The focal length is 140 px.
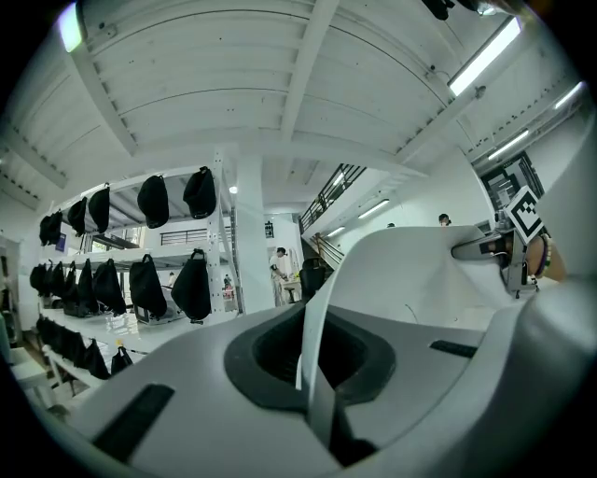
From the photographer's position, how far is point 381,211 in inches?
151.39

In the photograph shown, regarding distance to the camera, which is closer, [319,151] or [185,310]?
[185,310]

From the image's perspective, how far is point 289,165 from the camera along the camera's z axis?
18.132 feet

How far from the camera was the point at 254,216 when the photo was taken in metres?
1.11

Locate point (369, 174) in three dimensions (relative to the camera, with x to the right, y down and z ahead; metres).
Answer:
(1.446, -1.316, 2.652)

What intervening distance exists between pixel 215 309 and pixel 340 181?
4.37 metres

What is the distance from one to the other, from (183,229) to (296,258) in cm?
514.8

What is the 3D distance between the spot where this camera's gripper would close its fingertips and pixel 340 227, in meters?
5.37

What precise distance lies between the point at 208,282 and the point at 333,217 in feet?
13.34

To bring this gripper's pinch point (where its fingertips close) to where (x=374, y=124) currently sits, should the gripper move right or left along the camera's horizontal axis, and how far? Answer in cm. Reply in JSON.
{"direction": "right", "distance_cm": 96.2}

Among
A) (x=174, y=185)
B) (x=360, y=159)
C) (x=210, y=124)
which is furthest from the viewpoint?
(x=360, y=159)

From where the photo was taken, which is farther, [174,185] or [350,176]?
[350,176]

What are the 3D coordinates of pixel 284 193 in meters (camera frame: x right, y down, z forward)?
(-0.828, -2.104, 6.699)

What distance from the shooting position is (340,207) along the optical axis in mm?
3842

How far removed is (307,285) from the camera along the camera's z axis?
2.01m

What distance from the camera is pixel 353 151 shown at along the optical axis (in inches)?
66.21

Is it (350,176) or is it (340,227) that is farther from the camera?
(340,227)

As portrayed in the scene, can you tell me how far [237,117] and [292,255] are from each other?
287.4 cm

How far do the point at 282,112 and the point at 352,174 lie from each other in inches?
107.23

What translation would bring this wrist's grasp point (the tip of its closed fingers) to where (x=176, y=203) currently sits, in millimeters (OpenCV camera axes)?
(-896, -287, 694)

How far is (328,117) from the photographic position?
4.392 feet

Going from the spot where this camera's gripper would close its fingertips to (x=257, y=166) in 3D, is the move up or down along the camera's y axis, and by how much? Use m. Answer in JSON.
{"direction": "up", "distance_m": 0.728}

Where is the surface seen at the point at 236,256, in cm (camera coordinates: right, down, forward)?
(-49.0, 14.9, 101.1)

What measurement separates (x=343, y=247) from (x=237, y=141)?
521.6 cm

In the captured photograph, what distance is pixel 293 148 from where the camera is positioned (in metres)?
1.47

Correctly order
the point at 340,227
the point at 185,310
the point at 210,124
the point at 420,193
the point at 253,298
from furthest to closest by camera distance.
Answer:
the point at 340,227
the point at 420,193
the point at 210,124
the point at 253,298
the point at 185,310

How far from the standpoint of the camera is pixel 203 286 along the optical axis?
45.4 cm
